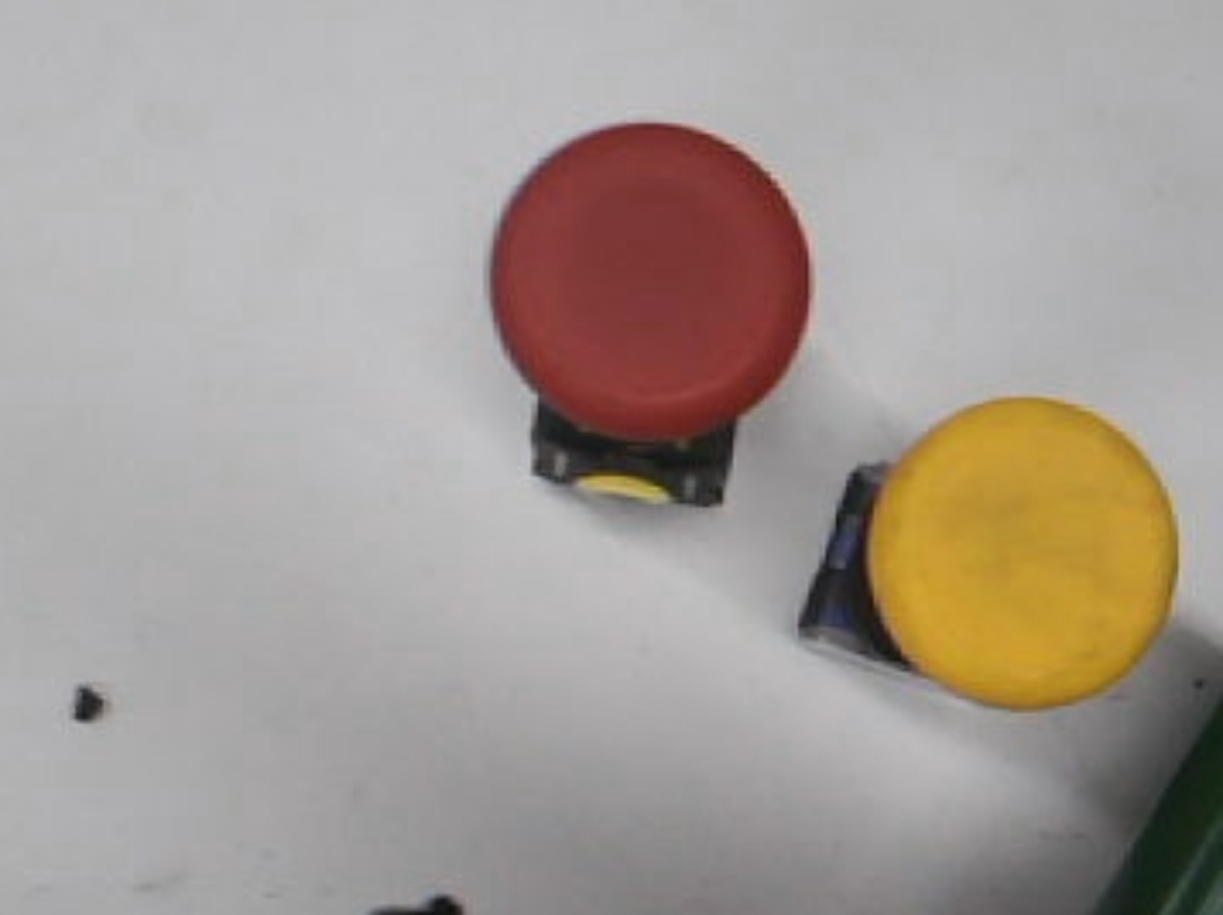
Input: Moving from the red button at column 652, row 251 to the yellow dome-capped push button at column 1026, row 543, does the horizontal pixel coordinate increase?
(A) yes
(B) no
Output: (A) yes
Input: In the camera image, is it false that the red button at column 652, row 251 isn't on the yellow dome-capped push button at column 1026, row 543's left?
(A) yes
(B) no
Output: (A) yes
